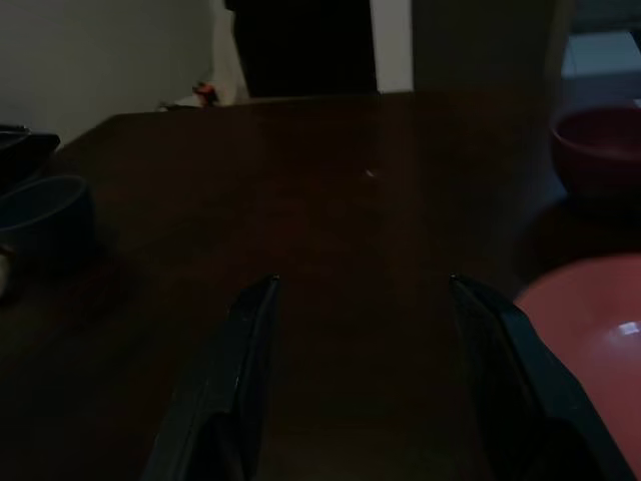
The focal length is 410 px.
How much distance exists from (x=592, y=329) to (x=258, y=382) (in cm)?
22.4

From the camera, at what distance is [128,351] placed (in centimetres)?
28.4

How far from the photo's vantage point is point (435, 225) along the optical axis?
1.124 ft

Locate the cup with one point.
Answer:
(598,150)

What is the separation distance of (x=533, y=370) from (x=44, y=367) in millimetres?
325

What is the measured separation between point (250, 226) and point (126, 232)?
138 millimetres

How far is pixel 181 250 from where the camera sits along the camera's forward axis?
1.241ft

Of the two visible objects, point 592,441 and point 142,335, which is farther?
point 142,335

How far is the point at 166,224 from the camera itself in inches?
16.57

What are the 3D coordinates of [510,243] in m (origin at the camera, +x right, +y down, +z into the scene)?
(0.146, 0.006, 0.308)

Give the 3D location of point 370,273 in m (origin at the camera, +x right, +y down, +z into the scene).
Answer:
(0.038, 0.029, 0.305)

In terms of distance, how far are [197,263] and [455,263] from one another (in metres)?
0.215

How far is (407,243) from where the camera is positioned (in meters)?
0.330

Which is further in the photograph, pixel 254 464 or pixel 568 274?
pixel 568 274

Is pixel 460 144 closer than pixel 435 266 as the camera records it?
No

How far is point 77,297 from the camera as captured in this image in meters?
0.345

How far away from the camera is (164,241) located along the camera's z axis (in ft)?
1.297

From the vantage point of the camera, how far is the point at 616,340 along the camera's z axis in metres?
0.225
